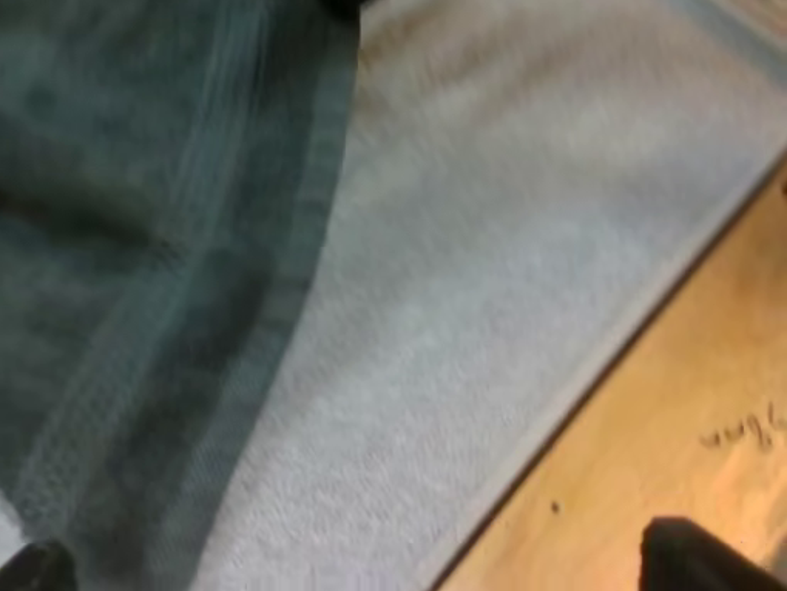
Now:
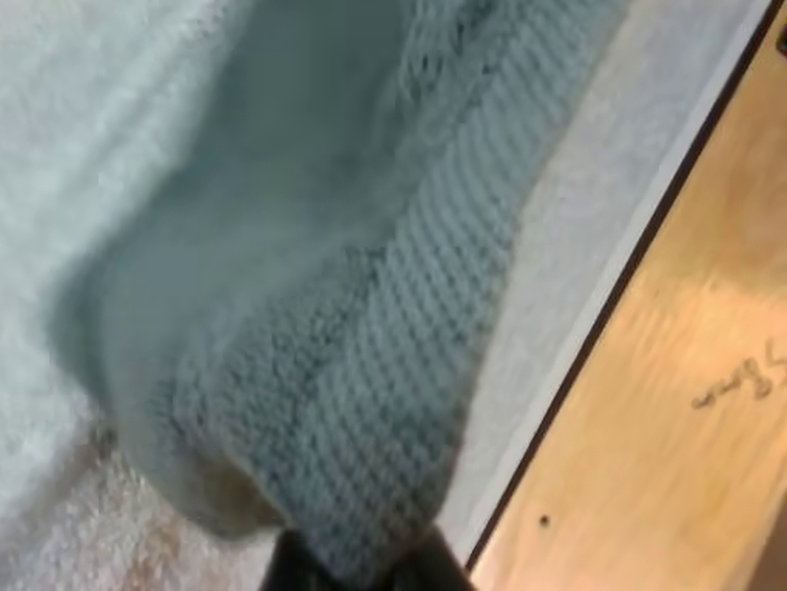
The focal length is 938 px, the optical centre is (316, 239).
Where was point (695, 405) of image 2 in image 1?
[703, 441]
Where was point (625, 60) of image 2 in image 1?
[646, 168]
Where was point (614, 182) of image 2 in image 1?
[634, 252]
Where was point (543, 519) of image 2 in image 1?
[554, 505]
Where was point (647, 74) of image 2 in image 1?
[664, 181]
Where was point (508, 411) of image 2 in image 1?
[529, 407]
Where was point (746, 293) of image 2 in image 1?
[749, 362]
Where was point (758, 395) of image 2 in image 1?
[760, 447]
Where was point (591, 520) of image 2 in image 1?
[601, 517]
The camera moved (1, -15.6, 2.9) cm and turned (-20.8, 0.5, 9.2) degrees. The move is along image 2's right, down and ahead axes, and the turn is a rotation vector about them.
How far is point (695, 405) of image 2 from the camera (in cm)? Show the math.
In image 1: (703, 441)
Lens distortion: small
Corrected for the turn = (703, 441) rotated by (20.8, -0.5, -9.2) degrees = (693, 34)
Shift in y = 34 - 405 = -371 px
Pixels from centre = 34 - 239 = -205 px
Depth = (focal length × move down - pixels from centre × move ahead) / shift = (938 × (-15.6) - (-205) × 2.9) / (-371) = (-14632.8 - (-594.5)) / (-371) = -14038.3 / (-371) = 37.8 cm
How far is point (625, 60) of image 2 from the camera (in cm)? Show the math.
In image 1: (646, 168)
Lens distortion: small
Corrected for the turn = (646, 168) rotated by (20.8, -0.5, -9.2) degrees = (627, -259)
Shift in y = -259 - 60 = -319 px
Pixels from centre = -259 - 239 = -498 px
Depth = (focal length × move down - pixels from centre × move ahead) / shift = (938 × (-15.6) - (-498) × 2.9) / (-319) = (-14632.8 - (-1444.2)) / (-319) = -13188.6 / (-319) = 41.3 cm
